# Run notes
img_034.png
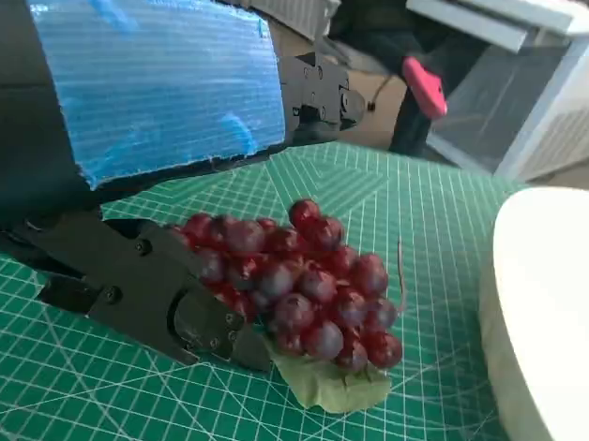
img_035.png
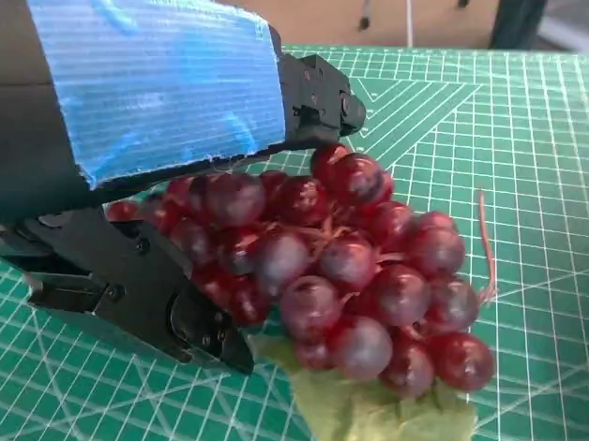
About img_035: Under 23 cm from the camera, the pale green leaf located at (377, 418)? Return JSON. {"value": true}
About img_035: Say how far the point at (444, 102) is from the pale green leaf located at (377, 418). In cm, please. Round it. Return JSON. {"value_cm": 19}
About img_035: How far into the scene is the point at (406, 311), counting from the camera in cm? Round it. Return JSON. {"value_cm": 11}
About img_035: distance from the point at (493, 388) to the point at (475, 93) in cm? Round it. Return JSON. {"value_cm": 18}
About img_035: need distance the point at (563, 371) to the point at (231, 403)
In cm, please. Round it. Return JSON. {"value_cm": 12}
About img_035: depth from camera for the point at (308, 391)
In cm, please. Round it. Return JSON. {"value_cm": 13}
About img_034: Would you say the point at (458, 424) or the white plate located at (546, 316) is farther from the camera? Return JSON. {"value": "white plate located at (546, 316)"}
